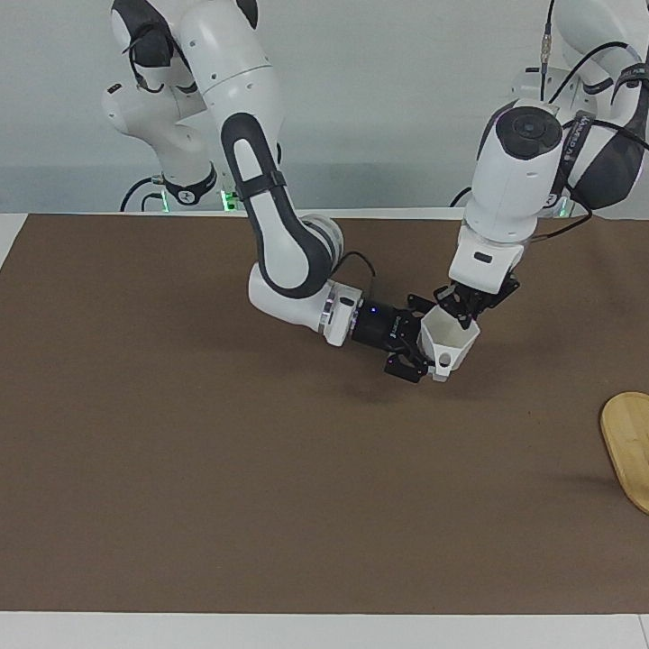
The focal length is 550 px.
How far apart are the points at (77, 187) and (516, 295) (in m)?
1.59
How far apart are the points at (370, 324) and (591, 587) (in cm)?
49.9
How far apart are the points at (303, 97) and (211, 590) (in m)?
1.40
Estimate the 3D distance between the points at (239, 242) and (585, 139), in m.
0.77
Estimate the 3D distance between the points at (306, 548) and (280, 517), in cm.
6.1
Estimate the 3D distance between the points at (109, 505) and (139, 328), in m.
0.34
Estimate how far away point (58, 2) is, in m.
1.44
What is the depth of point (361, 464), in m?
0.91
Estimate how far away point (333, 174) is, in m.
1.93
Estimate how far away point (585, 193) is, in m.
0.65
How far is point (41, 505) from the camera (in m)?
0.86
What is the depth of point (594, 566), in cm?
82.0
